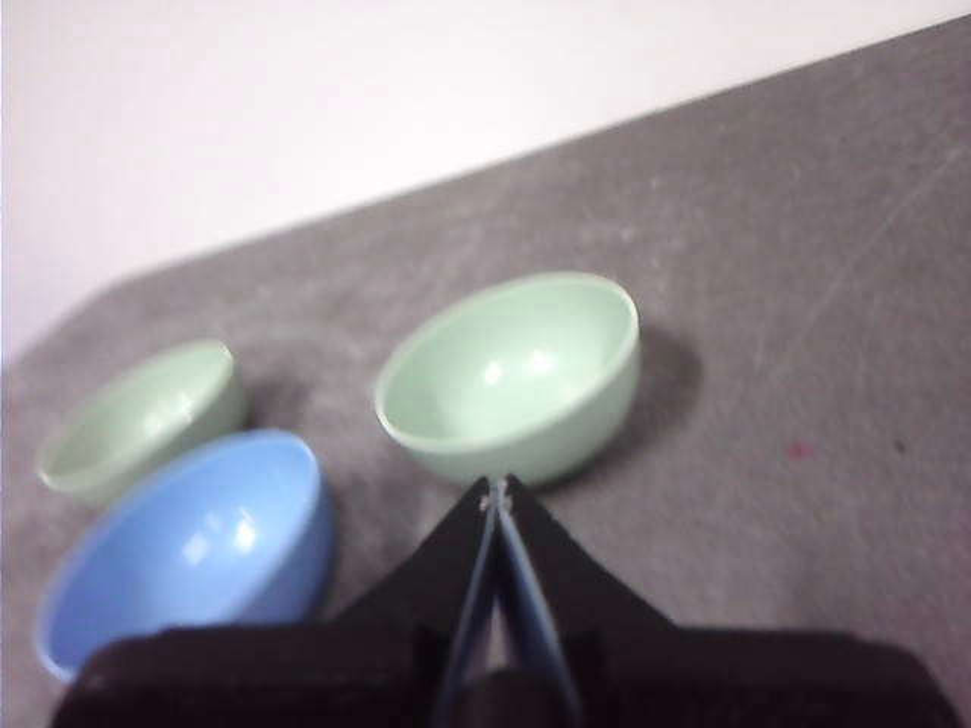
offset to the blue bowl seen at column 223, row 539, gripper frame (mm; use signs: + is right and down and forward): -151, 157, 205
